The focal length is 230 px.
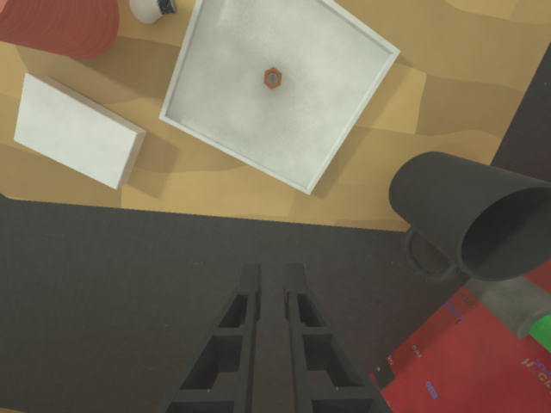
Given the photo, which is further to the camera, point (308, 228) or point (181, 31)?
point (308, 228)

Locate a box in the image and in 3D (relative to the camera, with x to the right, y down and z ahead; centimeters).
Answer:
(77,131), at (-18.9, -7.2, 22.2)

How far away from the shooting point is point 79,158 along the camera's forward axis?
23.2 cm

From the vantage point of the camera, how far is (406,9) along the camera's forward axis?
0.21 m

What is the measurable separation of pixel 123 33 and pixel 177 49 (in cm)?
4.8

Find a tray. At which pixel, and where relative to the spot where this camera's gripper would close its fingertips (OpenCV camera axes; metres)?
[289,114], offset (0.016, -0.130, 0.122)

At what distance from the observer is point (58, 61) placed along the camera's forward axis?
0.707 feet

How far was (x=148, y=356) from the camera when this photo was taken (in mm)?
389

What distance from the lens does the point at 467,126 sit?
0.25 meters

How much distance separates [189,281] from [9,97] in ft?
0.89

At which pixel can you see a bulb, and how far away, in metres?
(151,9), 0.189 metres

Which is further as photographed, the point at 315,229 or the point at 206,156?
the point at 315,229

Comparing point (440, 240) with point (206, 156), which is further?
point (206, 156)

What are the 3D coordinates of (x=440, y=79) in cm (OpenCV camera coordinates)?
(16.4, -12.6, 23.2)

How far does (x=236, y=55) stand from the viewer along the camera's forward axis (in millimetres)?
216

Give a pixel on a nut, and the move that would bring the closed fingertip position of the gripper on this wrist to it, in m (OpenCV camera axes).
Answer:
[278, 75], offset (0.004, -0.157, 0.101)

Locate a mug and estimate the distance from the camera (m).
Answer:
[455, 202], 0.186 m

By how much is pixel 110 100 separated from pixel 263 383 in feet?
1.62

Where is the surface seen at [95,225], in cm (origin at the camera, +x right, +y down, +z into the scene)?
(-22.2, 2.4, 28.6)

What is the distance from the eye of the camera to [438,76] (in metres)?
0.23

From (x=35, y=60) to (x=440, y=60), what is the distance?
38.1 centimetres

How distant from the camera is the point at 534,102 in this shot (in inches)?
9.61
